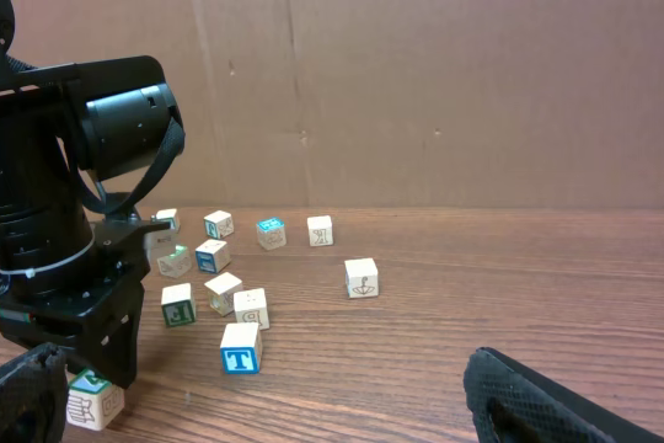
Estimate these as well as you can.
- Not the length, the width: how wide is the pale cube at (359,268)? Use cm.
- 3.2 cm
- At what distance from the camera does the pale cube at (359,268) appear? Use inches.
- 16.2 in
